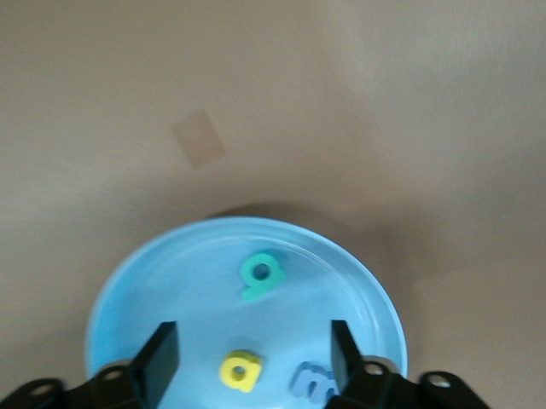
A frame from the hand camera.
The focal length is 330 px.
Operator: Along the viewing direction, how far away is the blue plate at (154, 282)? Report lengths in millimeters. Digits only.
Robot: 202
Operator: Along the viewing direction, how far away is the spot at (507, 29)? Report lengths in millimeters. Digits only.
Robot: 181
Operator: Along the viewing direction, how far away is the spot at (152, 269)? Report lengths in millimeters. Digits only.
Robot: 198
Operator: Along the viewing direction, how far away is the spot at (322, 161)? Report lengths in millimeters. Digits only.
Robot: 198
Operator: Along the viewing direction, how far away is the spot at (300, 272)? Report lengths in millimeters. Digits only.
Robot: 204
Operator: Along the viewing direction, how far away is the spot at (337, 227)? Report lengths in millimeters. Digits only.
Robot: 206
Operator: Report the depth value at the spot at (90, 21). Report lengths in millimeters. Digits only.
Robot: 185
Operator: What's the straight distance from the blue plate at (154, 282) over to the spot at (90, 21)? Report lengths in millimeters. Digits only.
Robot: 155
